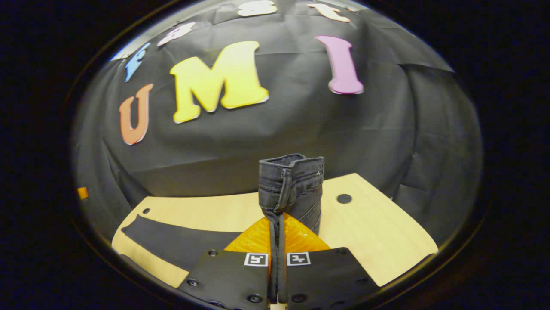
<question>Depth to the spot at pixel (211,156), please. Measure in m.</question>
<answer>0.543 m, roughly.</answer>
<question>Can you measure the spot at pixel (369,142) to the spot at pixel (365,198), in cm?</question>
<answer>35.2 cm</answer>
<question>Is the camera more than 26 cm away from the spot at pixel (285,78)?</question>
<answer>Yes</answer>
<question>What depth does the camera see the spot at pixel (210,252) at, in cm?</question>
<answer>Close to 6.1 cm.</answer>
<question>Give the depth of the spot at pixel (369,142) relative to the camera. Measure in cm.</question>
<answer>56.9 cm or so.</answer>
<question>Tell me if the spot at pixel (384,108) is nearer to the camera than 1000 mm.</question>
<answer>Yes</answer>
